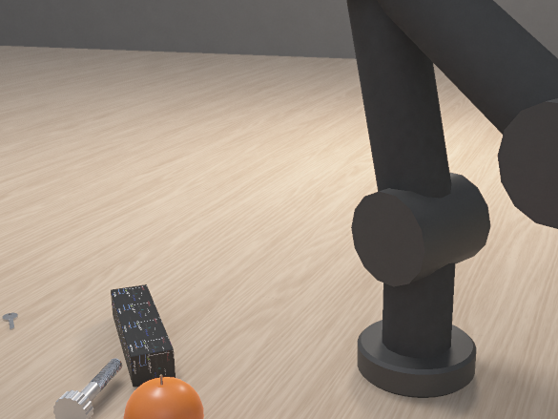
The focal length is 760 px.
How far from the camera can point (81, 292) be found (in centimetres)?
110.9

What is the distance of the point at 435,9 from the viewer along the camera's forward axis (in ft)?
2.286

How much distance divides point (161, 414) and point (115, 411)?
130 millimetres

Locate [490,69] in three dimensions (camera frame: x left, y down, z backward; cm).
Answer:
(-18.4, -12.2, -65.7)

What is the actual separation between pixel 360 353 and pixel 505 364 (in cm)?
17.6

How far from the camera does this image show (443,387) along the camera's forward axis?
82.4cm

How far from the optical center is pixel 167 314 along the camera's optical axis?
3.396ft

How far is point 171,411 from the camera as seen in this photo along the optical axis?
0.709 meters

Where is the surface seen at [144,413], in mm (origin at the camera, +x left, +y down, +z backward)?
(125, 190, -709)

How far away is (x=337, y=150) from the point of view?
1.886 m

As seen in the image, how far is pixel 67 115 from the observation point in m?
2.372

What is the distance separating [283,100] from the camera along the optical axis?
8.370ft

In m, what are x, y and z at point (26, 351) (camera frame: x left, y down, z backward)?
(0.314, 0.176, -0.945)

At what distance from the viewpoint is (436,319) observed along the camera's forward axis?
829 mm
